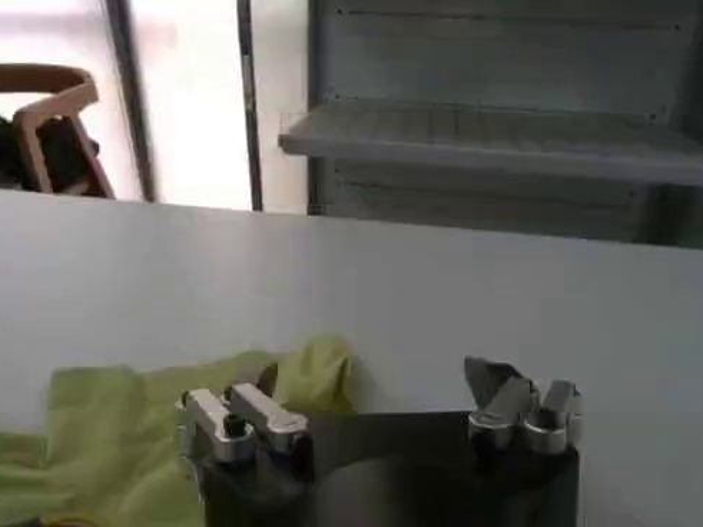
* **the point at column 325, row 132 range from camera:** 0.973 meters
* **how much farther the point at column 463, row 185 is than the point at column 614, row 312:** 0.994 meters
* **depth to the point at column 642, row 426:** 0.220 meters
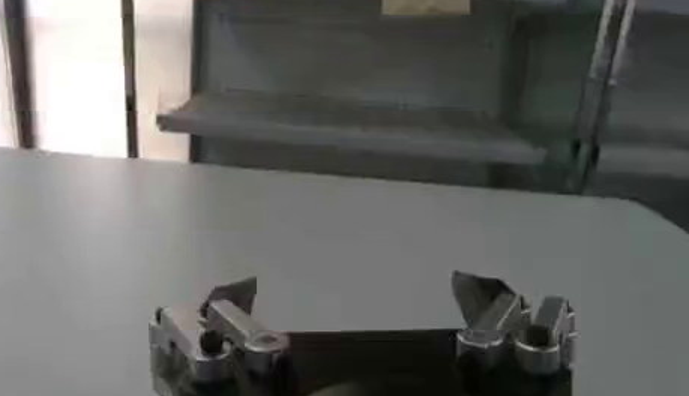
* **the point at column 183, row 270 range from camera:** 0.370 meters
* **how much farther the point at column 260, row 86 is than the point at column 168, row 194:** 0.991 meters
* **depth to the point at column 355, row 201:** 0.537 meters
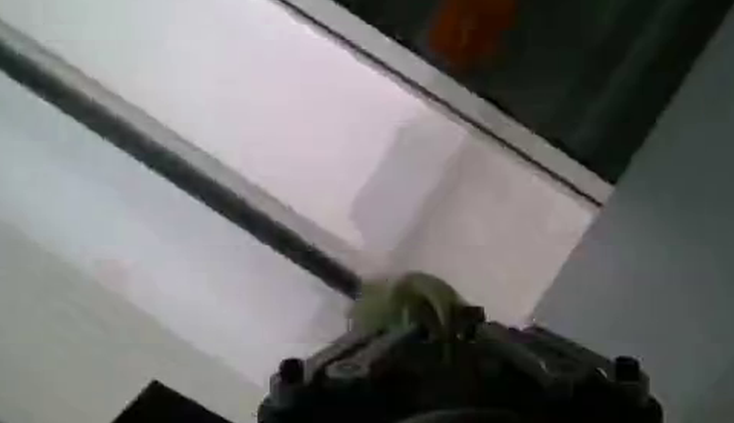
* **the point at column 23, row 114 range from camera:** 1.927 meters
* **how much farther the point at column 667, row 39 is than the point at column 685, row 382:** 0.712 meters
* **depth to the point at column 14, row 357:** 2.071 meters
